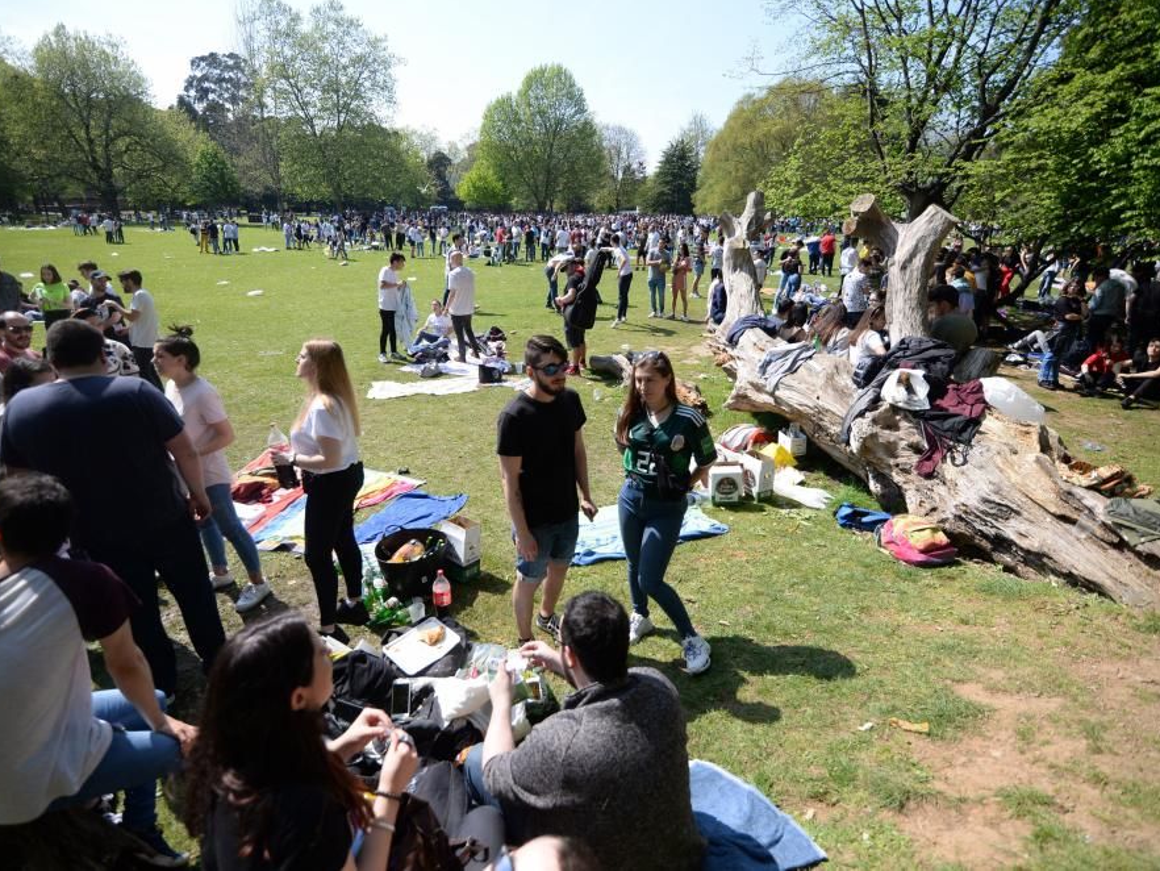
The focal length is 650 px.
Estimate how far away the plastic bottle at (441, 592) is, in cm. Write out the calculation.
Edges: (442, 569), (442, 616)
Real size ≈ 34.8 cm
Size in pixels = 616 - 569 = 47 px
Depth = focal length * real size / size in pixels = 650 * 34.8 / 47 = 481.3 cm
